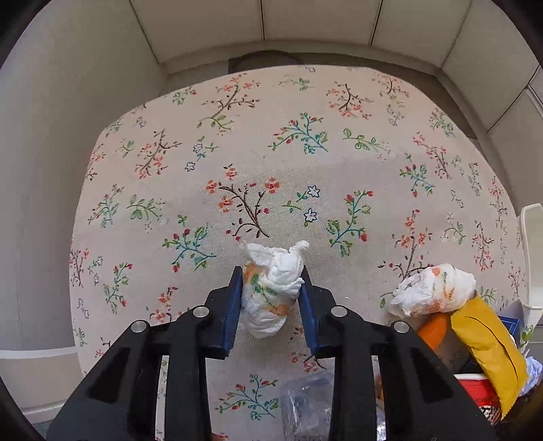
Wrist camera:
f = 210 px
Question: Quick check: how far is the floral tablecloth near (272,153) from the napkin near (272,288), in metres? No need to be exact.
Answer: 0.11 m.

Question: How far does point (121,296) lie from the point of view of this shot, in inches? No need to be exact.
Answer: 6 in.

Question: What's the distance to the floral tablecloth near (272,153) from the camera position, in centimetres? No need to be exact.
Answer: 16 cm.

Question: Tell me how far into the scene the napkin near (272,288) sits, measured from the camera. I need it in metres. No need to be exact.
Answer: 0.10 m.

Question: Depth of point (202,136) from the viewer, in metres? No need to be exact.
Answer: 0.17 m.

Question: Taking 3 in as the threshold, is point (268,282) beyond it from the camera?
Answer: Yep.

